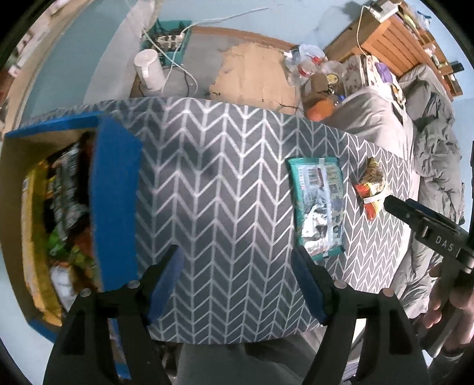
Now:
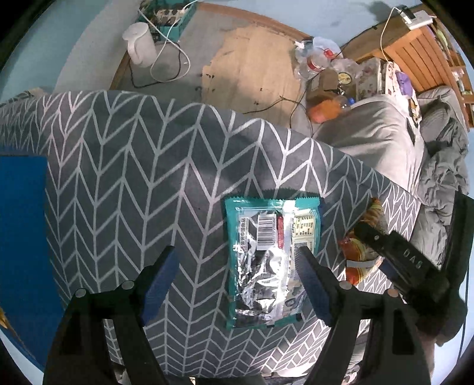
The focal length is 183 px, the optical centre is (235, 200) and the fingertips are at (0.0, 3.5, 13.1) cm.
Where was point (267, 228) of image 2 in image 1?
[313, 175]
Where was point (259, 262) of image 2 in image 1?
[313, 197]
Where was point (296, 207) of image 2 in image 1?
[325, 162]
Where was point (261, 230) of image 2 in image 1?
[310, 176]
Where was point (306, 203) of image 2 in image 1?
[330, 160]
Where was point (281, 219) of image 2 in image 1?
[319, 169]
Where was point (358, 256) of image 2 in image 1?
[369, 192]
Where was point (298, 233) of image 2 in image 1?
[330, 178]
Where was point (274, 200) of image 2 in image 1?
[312, 158]
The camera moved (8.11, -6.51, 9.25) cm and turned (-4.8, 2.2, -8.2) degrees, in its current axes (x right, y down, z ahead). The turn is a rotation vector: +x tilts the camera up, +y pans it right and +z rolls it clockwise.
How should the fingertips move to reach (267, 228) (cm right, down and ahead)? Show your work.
Same point in image 1: (313, 175)
Lens distortion: small
With the camera's turn undone = (313, 175) rotated by (4.8, -2.2, 8.2) degrees = (310, 171)
Parallax in y = 171 - 228 = -57 px
Pixels from centre = 171 - 200 = -29 px
Depth = (focal length * move down - pixels from centre * move ahead) / parallax = (183 * (-6.51) - (-29) * 9.25) / (-57) = (-1191.33 - (-268.25)) / (-57) = -923.08 / (-57) = 16.2 cm
Right of the camera = (x - centre x) * depth / focal length = (267 - 235) * 16.2 / 183 = 2.8 cm
Down from the camera = (y - centre y) * depth / focal length = (228 - 200) * 16.2 / 183 = 2.5 cm
Offset = (right, down, depth) - fingertips = (2.8, 2.5, 16.2) - (0.0, 3.5, 13.1) = (2.8, -1.0, 3.1) cm
Between the fingers? no
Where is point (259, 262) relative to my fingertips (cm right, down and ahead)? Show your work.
Same point in image 1: (313, 197)
Lens distortion: small
With the camera's turn undone = (313, 197) rotated by (4.8, -2.2, 8.2) degrees = (306, 192)
Parallax in y = 192 - 262 = -70 px
Pixels from centre = 192 - 200 = -8 px
Depth = (focal length * move down - pixels from centre * move ahead) / parallax = (183 * (-6.51) - (-8) * 9.25) / (-70) = (-1191.33 - (-74)) / (-70) = -1117.33 / (-70) = 16.0 cm
Right of the camera ≈ 2.1 cm
Down from the camera ≈ 5.7 cm
Offset = (right, down, depth) - fingertips = (2.1, 5.7, 16.0) - (0.0, 3.5, 13.1) = (2.1, 2.2, 2.9) cm
Between the fingers? no
